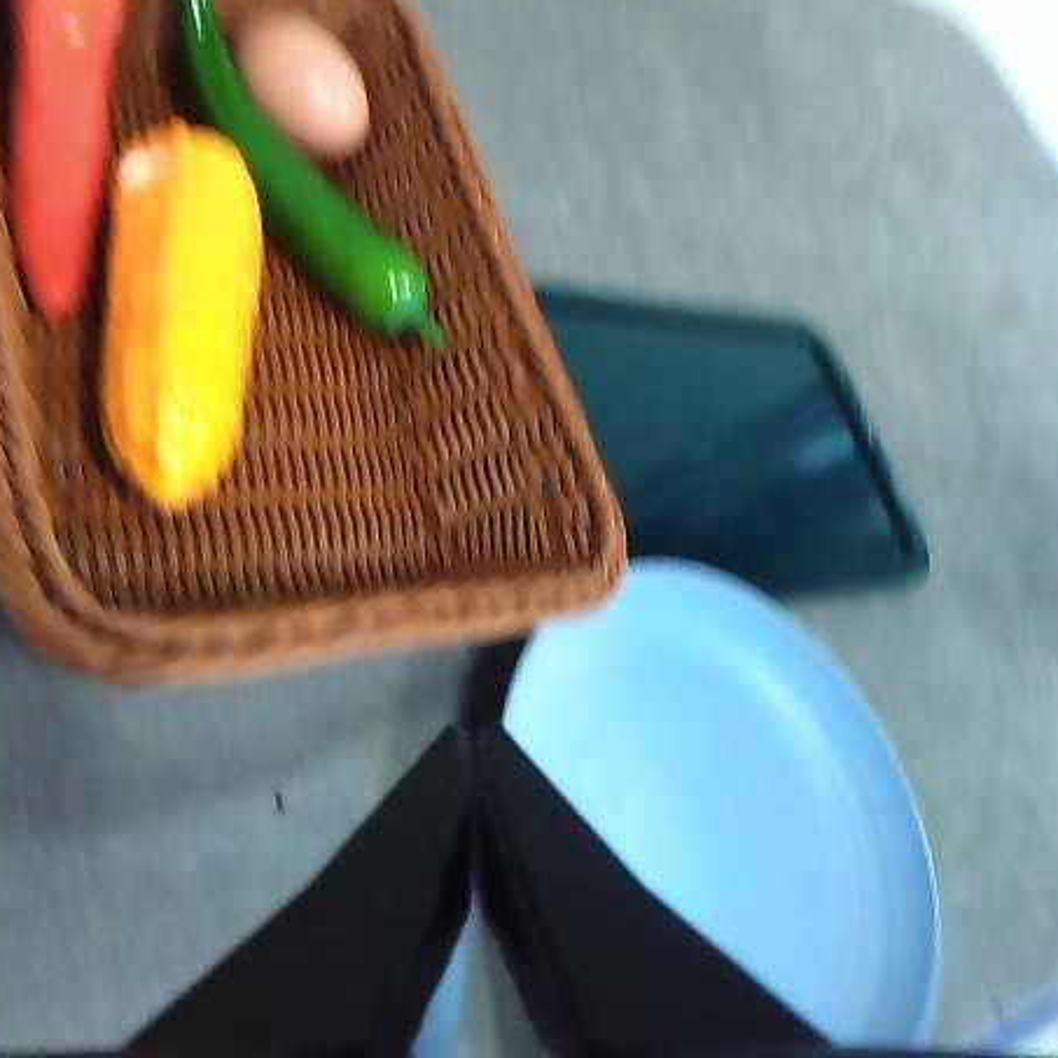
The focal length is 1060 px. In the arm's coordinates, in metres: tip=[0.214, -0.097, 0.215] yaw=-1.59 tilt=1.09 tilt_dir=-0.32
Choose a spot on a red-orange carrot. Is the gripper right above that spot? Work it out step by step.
Red-orange carrot: at (64, 101)
Going straight down, the gripper lands at: (83, 1054)
Gap right in the image ~ -0.078 m
Gap up in the image ~ 0.250 m
Image right, in the arm's axes = (cos(yaw), sin(yaw)) = (cos(-1.59), sin(-1.59)) = (-0.019, -1.000)
Image up, in the arm's axes = (-sin(yaw), cos(yaw)) = (1.000, -0.019)
Move = gap right * image right + gap up * image up = -0.078 * (-0.019, -1.000) + 0.250 * (1.000, -0.019) = (0.251, 0.073) m
Target = tip + move = (0.214, -0.097) + (0.251, 0.073) = (0.465, -0.024) m
Distance to move = sqrt(0.251**2 + 0.073**2) = 0.261 m
Lined up (within 0.02 m)? 0.261 >= 0.02, so no
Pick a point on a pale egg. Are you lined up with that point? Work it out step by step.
Pale egg: at (302, 80)
Going straight down, the gripper lands at: (83, 1054)
Gap right in the image ~ -0.006 m (as if seen from straight overhead; perspective puts the point's pixel right of the landing spot)
Gap up in the image ~ 0.321 m
Image right, in the arm's axes = (cos(yaw), sin(yaw)) = (cos(-1.59), sin(-1.59)) = (-0.019, -1.000)
Image up, in the arm's axes = (-sin(yaw), cos(yaw)) = (1.000, -0.019)
Move = gap right * image right + gap up * image up = -0.006 * (-0.019, -1.000) + 0.321 * (1.000, -0.019) = (0.321, 0.000) m
Target = tip + move = (0.214, -0.097) + (0.321, 0.000) = (0.535, -0.097) m
Distance to move = sqrt(0.321**2 + 0.000**2) = 0.321 m
Lined up (within 0.02 m)? 0.321 >= 0.02, so no
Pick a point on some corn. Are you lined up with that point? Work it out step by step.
Corn: at (181, 307)
Going straight down, the gripper lands at: (83, 1054)
Gap right in the image ~ -0.029 m (as if seen from straight overhead; perspective puts the point's pixel right of the landing spot)
Gap up in the image ~ 0.178 m
Image right, in the arm's axes = (cos(yaw), sin(yaw)) = (cos(-1.59), sin(-1.59)) = (-0.019, -1.000)
Image up, in the arm's axes = (-sin(yaw), cos(yaw)) = (1.000, -0.019)
Move = gap right * image right + gap up * image up = -0.029 * (-0.019, -1.000) + 0.178 * (1.000, -0.019) = (0.179, 0.026) m
Target = tip + move = (0.214, -0.097) + (0.179, 0.026) = (0.393, -0.071) m
Distance to move = sqrt(0.179**2 + 0.026**2) = 0.181 m
Lined up (within 0.02 m)? 0.181 >= 0.02, so no
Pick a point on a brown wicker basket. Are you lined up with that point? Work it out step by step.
Brown wicker basket: at (484, 521)
Going straight down, the gripper lands at: (83, 1054)
Gap right in the image ~ 0.091 m
Gap up in the image ~ 0.169 m
Image right, in the arm's axes = (cos(yaw), sin(yaw)) = (cos(-1.59), sin(-1.59)) = (-0.019, -1.000)
Image up, in the arm's axes = (-sin(yaw), cos(yaw)) = (1.000, -0.019)
Move = gap right * image right + gap up * image up = 0.091 * (-0.019, -1.000) + 0.169 * (1.000, -0.019) = (0.167, -0.094) m
Target = tip + move = (0.214, -0.097) + (0.167, -0.094) = (0.381, -0.191) m
Distance to move = sqrt(0.167**2 + (-0.094)**2) = 0.192 m
Lined up (within 0.02 m)? 0.192 >= 0.02, so no
